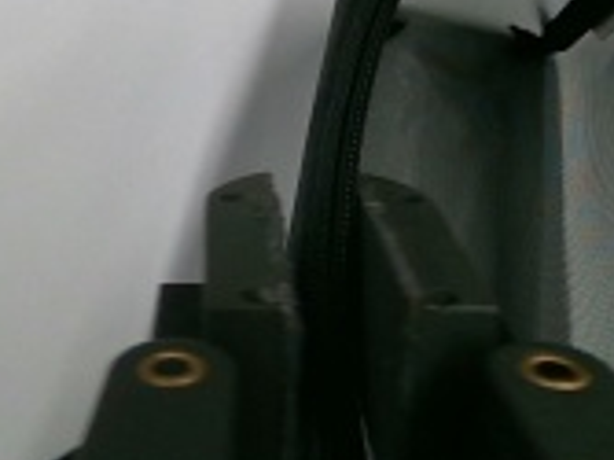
### What's the camera depth reading for the surface at (483, 189)?
Options: 354 mm | 199 mm
199 mm

### the surface at (505, 244) or the surface at (465, 299) nearer to camera
Options: the surface at (505, 244) | the surface at (465, 299)
the surface at (465, 299)

### Tell me how far into the scene the surface at (288, 9) sits, measured from the camera.
Options: 150 mm | 218 mm
218 mm

### depth of the surface at (527, 152)
Options: 403 mm | 1537 mm | 787 mm | 206 mm
206 mm

### What is the direct line distance between the surface at (288, 9) and the surface at (505, 244)?
Options: 86 mm | 41 mm
86 mm

### I want to know how far the surface at (362, 384) is from the camera.
Options: 62 mm | 91 mm
91 mm

### Tell me the distance from the camera to the surface at (178, 82).
Options: 201 mm | 94 mm | 427 mm | 44 mm
201 mm

